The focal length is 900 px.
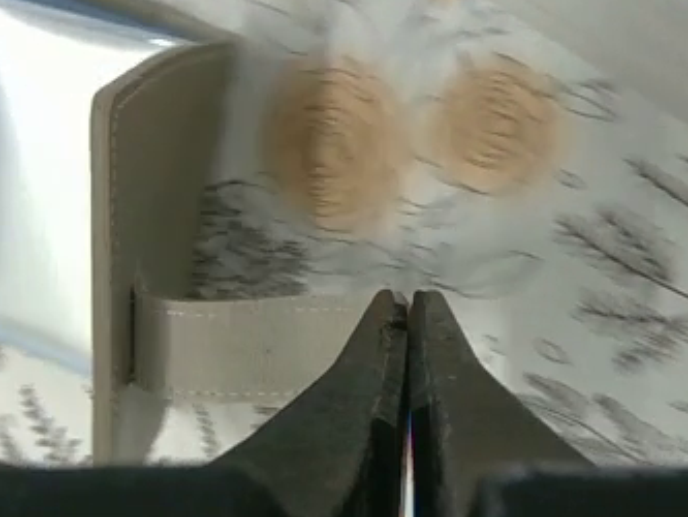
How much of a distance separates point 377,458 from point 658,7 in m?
0.118

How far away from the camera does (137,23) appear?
0.773 ft

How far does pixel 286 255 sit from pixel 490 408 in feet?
0.435

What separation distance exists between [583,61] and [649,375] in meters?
0.064

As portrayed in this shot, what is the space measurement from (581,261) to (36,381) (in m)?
0.180

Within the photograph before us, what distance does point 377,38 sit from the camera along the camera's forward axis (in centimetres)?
19.7

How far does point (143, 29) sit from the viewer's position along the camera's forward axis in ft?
0.763

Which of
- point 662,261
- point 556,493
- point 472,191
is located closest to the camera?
point 556,493

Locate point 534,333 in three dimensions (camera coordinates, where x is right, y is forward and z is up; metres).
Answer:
(0.041, 0.189, -0.016)

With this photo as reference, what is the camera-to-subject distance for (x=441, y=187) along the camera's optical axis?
195 millimetres

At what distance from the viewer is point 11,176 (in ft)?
0.777

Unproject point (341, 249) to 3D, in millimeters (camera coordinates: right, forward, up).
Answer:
(0, 213, 2)

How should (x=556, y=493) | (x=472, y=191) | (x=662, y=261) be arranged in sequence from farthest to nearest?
(x=472, y=191)
(x=662, y=261)
(x=556, y=493)

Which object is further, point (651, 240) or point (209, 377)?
point (209, 377)

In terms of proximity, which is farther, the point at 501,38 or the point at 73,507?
the point at 501,38

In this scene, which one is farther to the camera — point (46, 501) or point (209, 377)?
point (209, 377)

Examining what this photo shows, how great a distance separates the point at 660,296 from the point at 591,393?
26 mm

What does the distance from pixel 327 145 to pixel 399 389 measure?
0.114m

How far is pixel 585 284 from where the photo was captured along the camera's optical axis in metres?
0.180

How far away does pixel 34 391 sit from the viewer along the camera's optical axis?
286mm

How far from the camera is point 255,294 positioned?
22.9 cm

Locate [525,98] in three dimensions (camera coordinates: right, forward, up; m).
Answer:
(0.038, 0.180, 0.033)

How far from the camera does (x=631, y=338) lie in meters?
0.177
